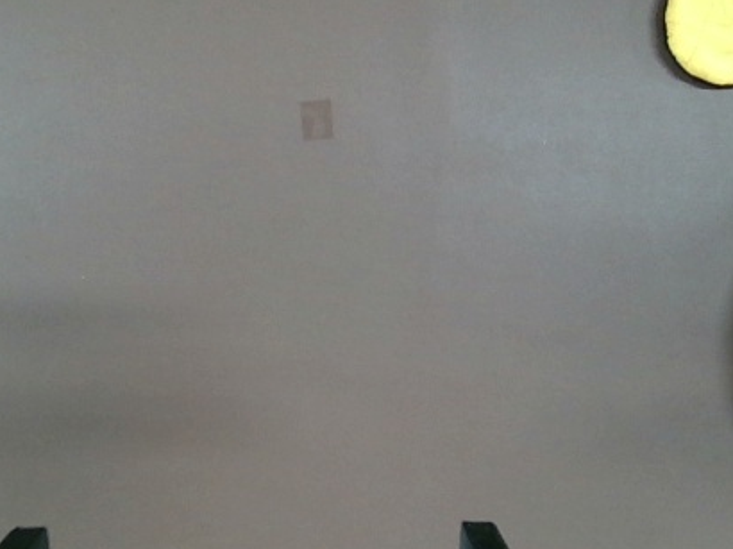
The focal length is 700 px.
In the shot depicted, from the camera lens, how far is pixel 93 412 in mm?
537

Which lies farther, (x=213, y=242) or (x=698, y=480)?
(x=698, y=480)

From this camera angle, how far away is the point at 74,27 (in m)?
0.511

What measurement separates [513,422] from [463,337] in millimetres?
80

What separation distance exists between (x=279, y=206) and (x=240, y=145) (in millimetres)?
56

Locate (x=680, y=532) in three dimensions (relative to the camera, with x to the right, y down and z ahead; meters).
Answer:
(0.251, 0.207, 0.579)

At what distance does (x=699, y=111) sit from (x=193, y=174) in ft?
1.278

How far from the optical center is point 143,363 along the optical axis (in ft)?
1.759

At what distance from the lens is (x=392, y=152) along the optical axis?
536mm

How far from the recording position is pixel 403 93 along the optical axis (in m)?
0.533

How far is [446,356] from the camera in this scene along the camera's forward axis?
21.71 inches

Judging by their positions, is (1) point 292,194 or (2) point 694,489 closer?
(1) point 292,194

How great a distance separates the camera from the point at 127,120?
1.705ft

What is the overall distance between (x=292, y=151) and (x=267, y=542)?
314 millimetres

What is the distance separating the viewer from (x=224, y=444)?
54.6 cm

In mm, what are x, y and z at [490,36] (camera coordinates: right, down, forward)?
(93, -180, 535)

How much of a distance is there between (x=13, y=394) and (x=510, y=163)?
43.3 centimetres

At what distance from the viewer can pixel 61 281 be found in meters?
0.526

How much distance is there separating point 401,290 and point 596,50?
0.234 meters

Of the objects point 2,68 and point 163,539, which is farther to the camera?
point 163,539

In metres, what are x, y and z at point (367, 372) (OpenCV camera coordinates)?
(0.000, 0.077, 0.548)
